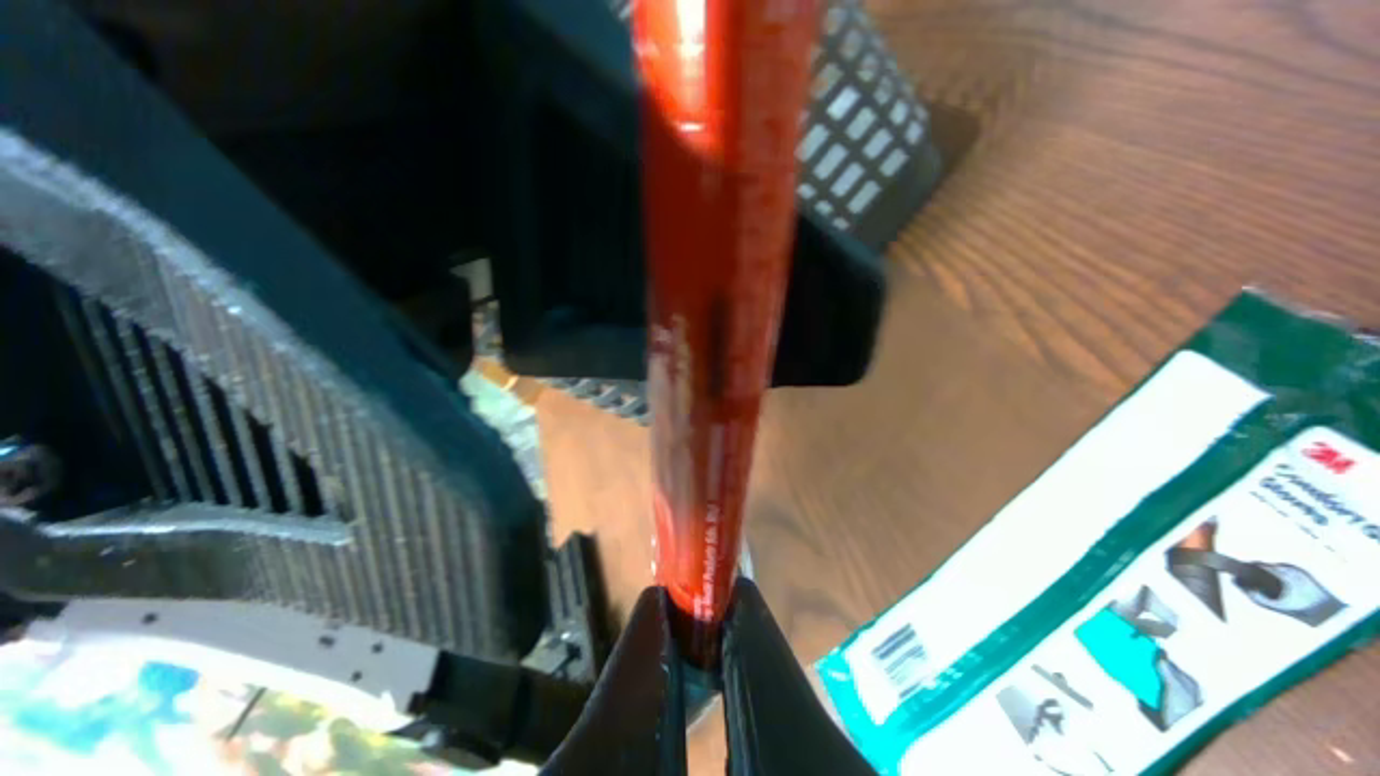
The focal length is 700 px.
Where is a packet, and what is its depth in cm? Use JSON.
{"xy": [1161, 589], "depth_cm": 29.2}
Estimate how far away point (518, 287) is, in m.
0.119
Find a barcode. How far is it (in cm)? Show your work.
Position in the image: (898, 654)
Endpoints: (890, 637), (920, 687)
Size in pixels = sqrt((920 - 890)^2 + (687 - 637)^2) = 58 px
Real size ≈ 3.0 cm
Distance = focal length * real size / size in pixels = 700 * 3.0 / 58 = 36.2 cm
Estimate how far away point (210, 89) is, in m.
0.083
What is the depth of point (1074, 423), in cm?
37.7
